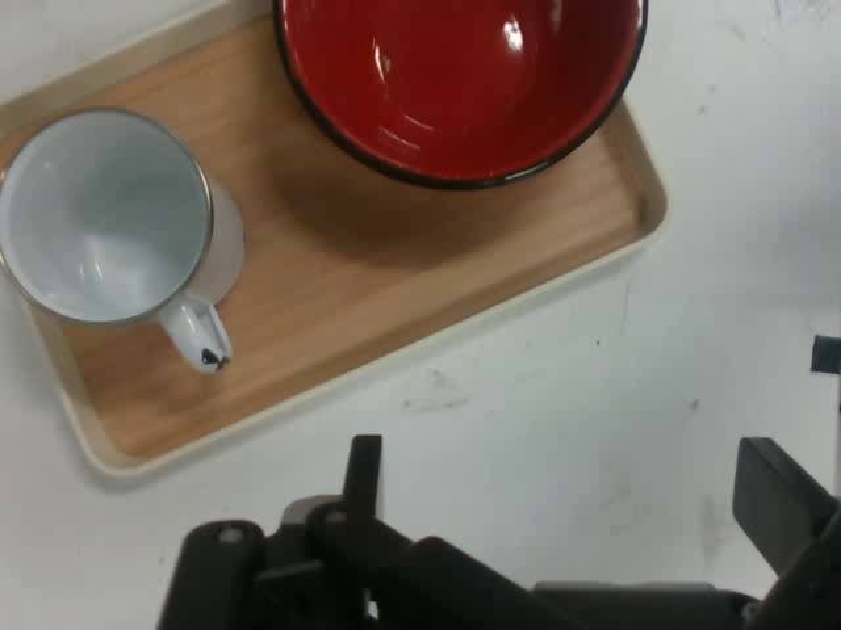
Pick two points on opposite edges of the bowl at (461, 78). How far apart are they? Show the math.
Physical size ≈ 13.9 cm
Edges: (298, 95), (622, 95)
Size in the image = 622 - 298 = 324 px
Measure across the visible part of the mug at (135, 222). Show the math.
Physical size ≈ 8.0 cm
Edges: (96, 322), (170, 134)
Size in the image = sqrt((170 - 96)^2 + (322 - 134)^2) = 202 px
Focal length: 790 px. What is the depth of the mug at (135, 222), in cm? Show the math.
Distance = focal length * physical size / size in the image = 790 * 8.0 / 202 = 31.3 cm
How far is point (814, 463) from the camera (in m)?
0.396
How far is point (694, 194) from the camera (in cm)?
40.1
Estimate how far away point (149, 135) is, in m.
0.313
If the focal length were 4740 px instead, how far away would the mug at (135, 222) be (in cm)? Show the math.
Distance = focal length * physical size / size in the image = 4740 * 8.0 / 202 = 187.7 cm
